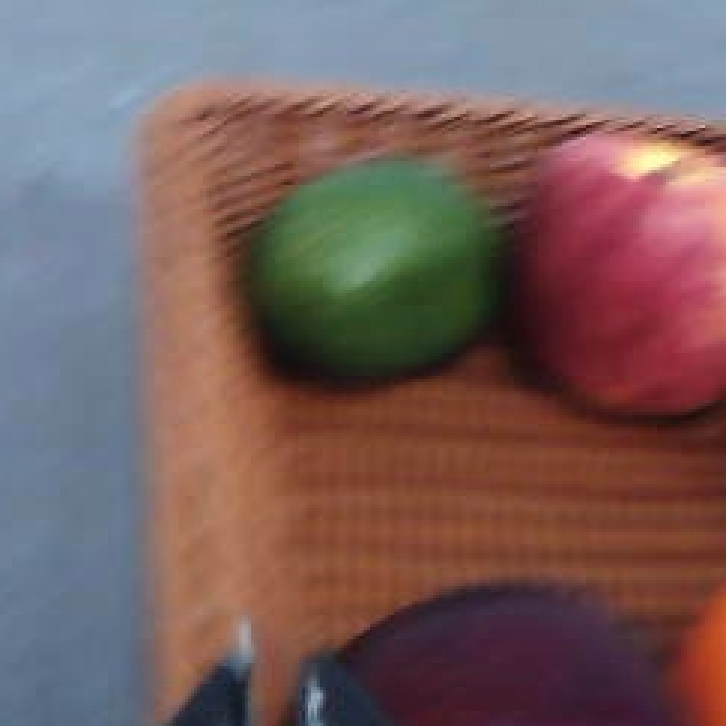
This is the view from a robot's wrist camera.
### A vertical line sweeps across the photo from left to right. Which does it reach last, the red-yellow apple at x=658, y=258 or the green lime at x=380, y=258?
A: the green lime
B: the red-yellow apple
B

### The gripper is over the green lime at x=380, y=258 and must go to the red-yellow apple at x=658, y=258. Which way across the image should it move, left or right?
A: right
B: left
A

